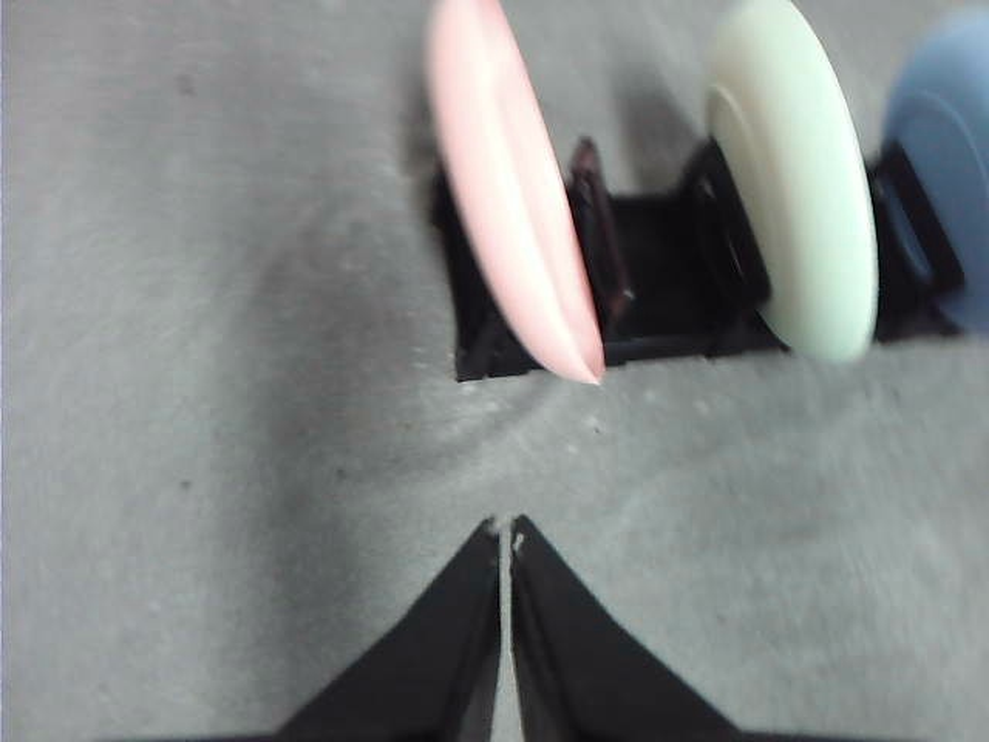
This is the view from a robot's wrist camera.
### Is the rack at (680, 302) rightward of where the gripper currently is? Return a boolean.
true

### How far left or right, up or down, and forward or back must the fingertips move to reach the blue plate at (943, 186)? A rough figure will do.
0.25 meters right, 0.03 meters up, 0.32 meters forward

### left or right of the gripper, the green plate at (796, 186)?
right

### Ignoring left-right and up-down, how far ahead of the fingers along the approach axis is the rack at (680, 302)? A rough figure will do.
0.33 meters

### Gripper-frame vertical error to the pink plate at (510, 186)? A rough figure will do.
0.04 meters up

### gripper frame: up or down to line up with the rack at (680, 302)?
down

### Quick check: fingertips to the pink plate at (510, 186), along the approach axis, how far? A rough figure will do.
0.16 meters

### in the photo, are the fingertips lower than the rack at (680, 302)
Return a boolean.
true

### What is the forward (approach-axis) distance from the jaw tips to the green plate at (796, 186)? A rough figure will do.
0.21 meters

